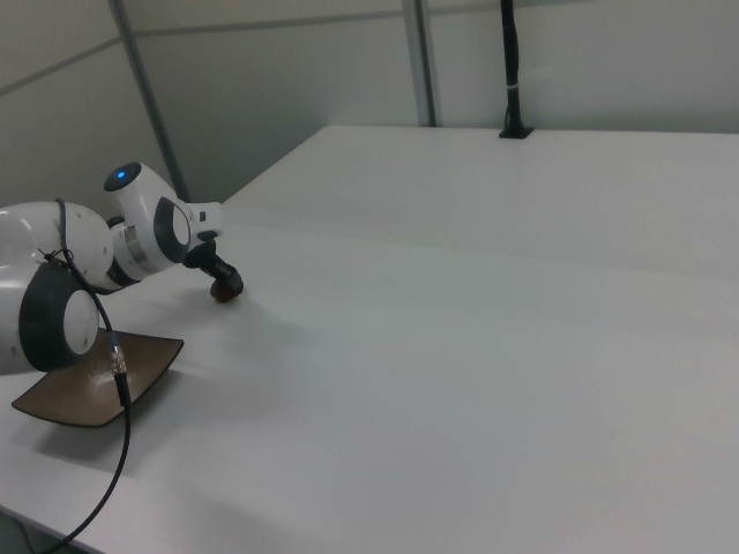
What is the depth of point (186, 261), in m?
1.267
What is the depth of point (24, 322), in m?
0.699
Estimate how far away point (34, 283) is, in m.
0.719
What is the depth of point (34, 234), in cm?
77.6
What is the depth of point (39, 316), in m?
0.699
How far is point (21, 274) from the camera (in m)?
0.736
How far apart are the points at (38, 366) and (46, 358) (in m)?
0.020
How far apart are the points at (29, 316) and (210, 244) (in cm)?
59.2
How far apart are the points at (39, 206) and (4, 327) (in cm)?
18.0
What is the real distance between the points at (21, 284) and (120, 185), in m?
0.414
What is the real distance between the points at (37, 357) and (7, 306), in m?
0.059
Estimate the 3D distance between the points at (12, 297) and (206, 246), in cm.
56.9
